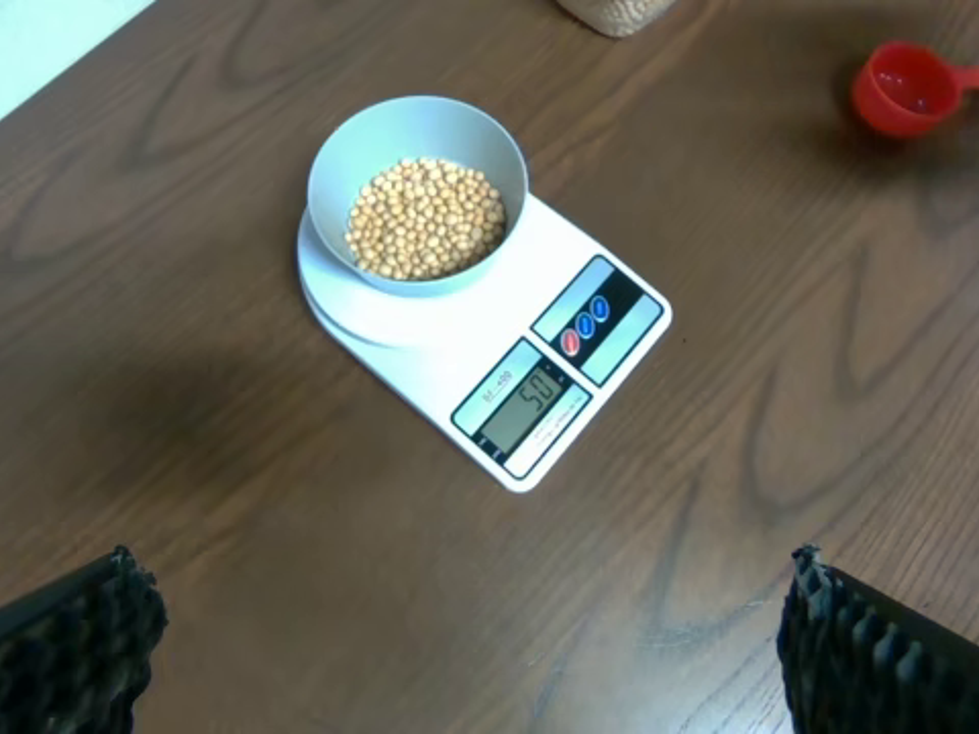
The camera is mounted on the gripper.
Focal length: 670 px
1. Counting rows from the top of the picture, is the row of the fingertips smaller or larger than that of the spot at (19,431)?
Larger.
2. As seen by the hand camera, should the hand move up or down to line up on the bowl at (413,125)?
up
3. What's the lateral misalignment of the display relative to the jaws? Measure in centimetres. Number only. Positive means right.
+2.0
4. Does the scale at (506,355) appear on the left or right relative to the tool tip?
right
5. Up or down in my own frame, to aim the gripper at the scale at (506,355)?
down
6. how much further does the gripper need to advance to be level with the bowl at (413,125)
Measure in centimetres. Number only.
34.7
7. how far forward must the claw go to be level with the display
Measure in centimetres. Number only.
26.1
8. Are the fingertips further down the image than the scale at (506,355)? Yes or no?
Yes.
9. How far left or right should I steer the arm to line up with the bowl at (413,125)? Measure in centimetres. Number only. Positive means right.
-3.6
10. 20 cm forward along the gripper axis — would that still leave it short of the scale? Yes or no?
Yes.
